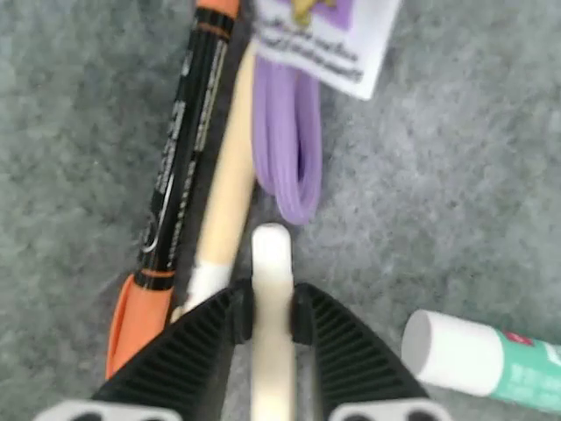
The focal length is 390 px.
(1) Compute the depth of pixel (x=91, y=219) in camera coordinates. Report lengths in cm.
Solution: 11.9 centimetres
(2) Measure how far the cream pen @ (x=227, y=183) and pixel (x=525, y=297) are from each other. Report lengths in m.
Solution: 0.103 metres
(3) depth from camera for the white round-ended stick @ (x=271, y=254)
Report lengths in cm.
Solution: 11.9 centimetres
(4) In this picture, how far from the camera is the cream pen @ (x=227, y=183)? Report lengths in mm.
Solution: 112 millimetres
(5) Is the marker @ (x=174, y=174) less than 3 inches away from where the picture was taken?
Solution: no
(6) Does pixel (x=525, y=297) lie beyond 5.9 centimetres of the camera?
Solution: yes
